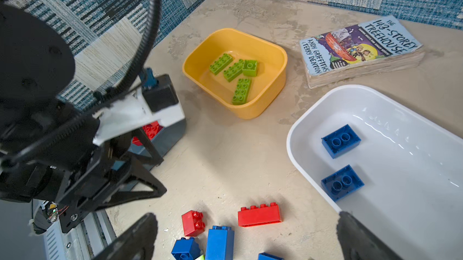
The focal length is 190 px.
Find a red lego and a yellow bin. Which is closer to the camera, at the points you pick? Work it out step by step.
Red lego: at (260, 215), depth ≈ 28.8 cm
Yellow bin: at (232, 42), depth ≈ 50.6 cm
Compare the depths: 28.8 < 50.6
Closer: red lego
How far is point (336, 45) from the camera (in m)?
0.399
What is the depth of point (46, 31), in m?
0.130
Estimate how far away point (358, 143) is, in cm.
30.7
